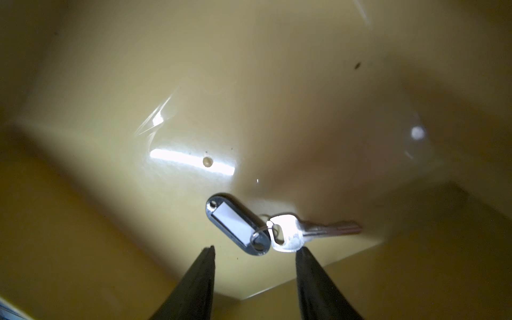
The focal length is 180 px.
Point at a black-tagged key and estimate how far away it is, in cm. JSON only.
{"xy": [228, 214], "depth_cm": 11.4}
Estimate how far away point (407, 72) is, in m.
0.075
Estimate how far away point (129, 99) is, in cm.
9.8
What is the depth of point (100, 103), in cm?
10.2
